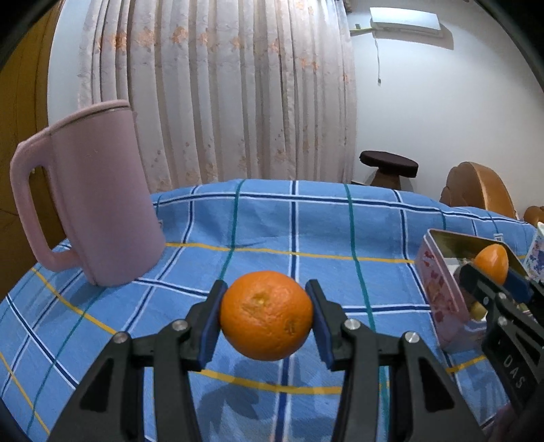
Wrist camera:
the point at x=390, y=296 distance from viewpoint (centimeters) ... 19
depth excess of the point at x=260, y=115 over the point at x=332, y=361 (centimeters) ... 103
distance camera to the point at x=205, y=62 (centimeters) ... 71
